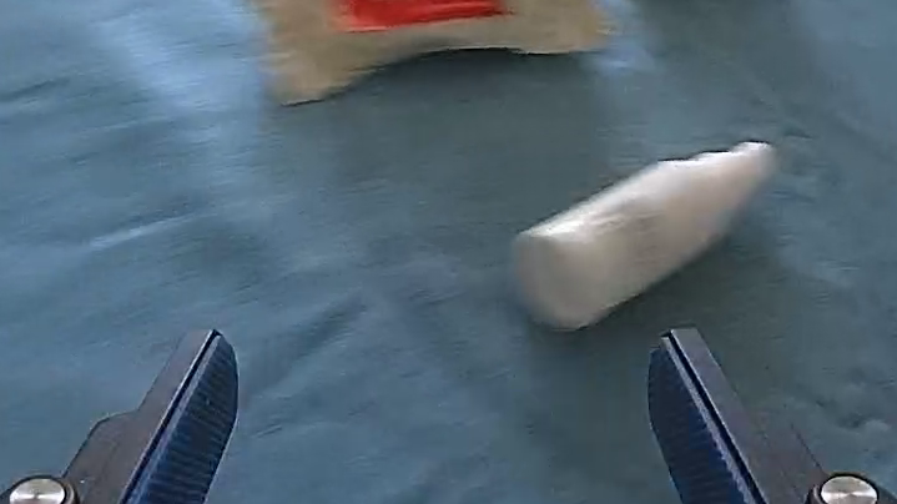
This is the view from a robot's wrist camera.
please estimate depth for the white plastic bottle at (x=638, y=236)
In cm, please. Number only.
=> 20.0
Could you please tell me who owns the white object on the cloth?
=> I can't tell from the photo.
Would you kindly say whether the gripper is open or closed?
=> The gripper is open.
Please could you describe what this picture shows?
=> A blurry view past two dark gripper jaws shows a white, bottle-shaped object lying on a blue cloth, with part of a tan item with a red patch at the top.
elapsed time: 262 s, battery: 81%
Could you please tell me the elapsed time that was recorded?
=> The elapsed time is 262 s.
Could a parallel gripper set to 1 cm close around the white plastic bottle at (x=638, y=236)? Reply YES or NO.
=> NO.
